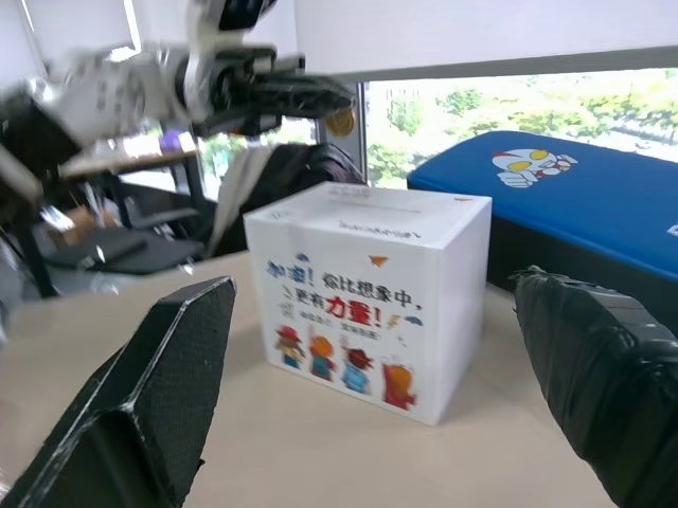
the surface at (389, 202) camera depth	33.2 centimetres
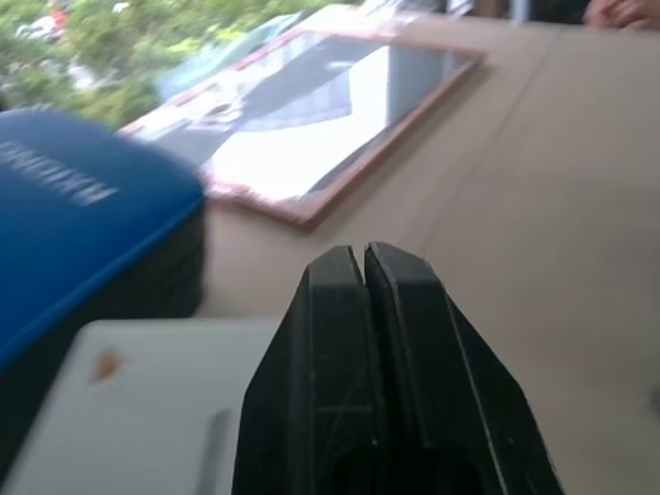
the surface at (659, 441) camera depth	28.3 centimetres
